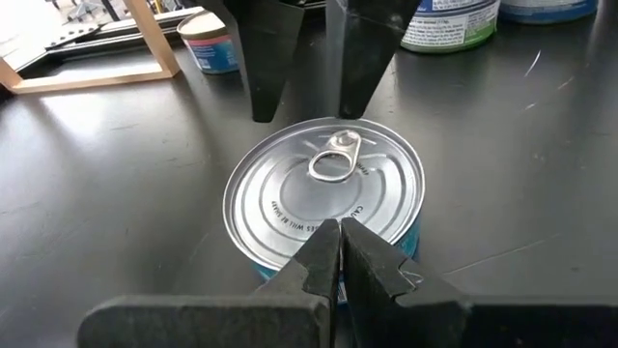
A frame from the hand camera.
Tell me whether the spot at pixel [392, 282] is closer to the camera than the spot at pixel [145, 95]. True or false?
True.

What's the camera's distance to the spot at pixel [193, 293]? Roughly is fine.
15 cm from the camera.

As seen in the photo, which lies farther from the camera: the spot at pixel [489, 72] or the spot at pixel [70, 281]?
The spot at pixel [489, 72] is more distant.

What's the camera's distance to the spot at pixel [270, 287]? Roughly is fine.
The spot at pixel [270, 287] sits about 6 cm away.

